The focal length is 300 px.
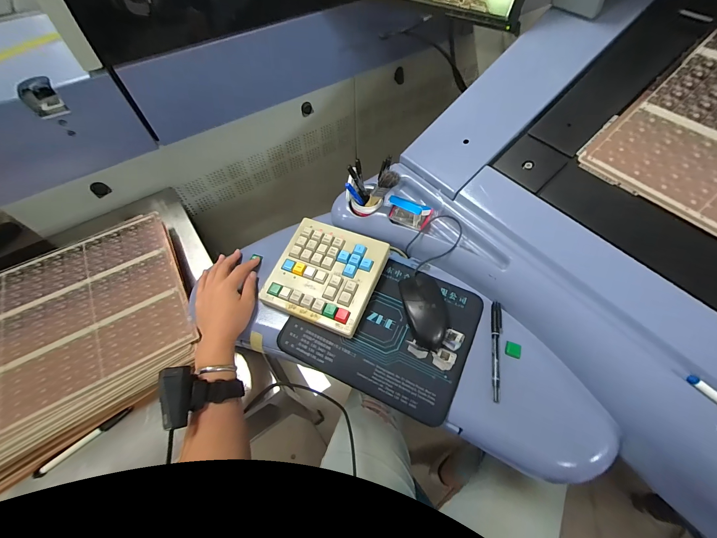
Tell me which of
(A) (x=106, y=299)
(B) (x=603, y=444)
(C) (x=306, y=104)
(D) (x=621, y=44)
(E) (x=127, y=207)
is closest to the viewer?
(B) (x=603, y=444)

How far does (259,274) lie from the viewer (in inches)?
19.92

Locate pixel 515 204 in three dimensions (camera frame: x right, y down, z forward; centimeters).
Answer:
(23.7, -9.7, 45.5)

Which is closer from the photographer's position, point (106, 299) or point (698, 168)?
point (698, 168)

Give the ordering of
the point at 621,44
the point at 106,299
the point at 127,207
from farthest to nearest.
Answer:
the point at 127,207, the point at 106,299, the point at 621,44

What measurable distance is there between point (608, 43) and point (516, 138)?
0.197m

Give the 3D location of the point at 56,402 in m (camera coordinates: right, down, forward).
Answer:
(-0.462, 0.205, 0.461)

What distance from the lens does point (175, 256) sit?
2.046 ft

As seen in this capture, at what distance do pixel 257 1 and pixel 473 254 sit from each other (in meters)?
1.129

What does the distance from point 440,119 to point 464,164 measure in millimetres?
100

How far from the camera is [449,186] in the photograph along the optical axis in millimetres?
484

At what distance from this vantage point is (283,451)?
1.031m

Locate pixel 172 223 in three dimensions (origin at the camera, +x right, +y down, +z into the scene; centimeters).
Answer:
(-45.1, -11.1, 73.4)

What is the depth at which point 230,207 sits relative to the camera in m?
0.943

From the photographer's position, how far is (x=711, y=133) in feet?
1.277

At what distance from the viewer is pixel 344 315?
17.02 inches

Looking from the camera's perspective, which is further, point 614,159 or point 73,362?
point 73,362

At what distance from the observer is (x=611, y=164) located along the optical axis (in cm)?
41.6

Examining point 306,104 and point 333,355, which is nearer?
point 333,355

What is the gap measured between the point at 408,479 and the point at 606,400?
1.223 ft

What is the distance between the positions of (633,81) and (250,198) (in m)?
0.912

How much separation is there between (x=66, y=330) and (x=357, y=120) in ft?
2.972

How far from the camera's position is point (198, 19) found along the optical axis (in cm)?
87.4
